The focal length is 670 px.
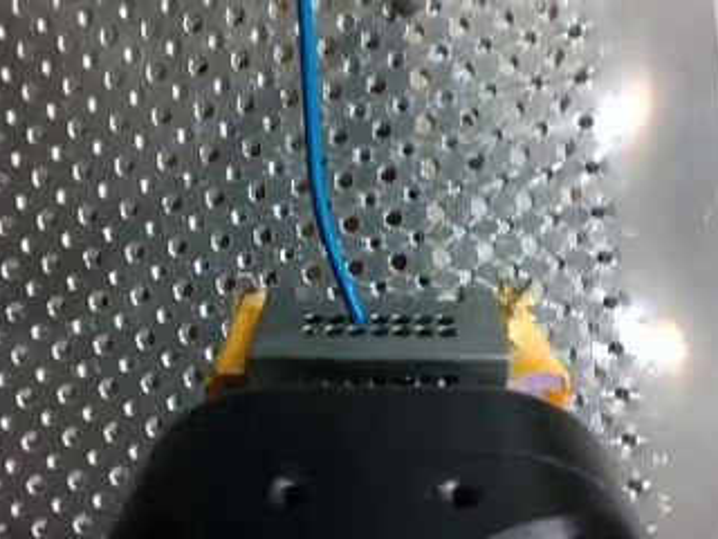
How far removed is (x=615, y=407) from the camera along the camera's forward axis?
0.31m

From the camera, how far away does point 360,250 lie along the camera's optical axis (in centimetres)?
31.5

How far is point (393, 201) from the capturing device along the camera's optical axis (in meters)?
0.31

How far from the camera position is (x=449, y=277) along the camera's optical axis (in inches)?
12.31

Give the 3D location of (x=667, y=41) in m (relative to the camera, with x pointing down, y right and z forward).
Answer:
(-0.105, 0.142, 0.311)

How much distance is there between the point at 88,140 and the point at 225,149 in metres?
0.07

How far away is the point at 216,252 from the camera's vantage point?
31.9 cm

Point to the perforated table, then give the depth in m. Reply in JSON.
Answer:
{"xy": [72, 169], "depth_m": 0.326}

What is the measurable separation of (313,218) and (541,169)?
0.11 m

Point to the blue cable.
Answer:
(317,169)

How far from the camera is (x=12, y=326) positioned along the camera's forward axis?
1.066ft

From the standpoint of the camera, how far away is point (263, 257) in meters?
0.32

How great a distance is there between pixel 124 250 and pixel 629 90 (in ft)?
0.81

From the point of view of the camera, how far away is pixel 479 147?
0.31 m

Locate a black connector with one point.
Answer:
(375, 335)

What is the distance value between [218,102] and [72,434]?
171 millimetres

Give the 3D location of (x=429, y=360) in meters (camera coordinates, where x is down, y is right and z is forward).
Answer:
(0.014, 0.011, 0.104)
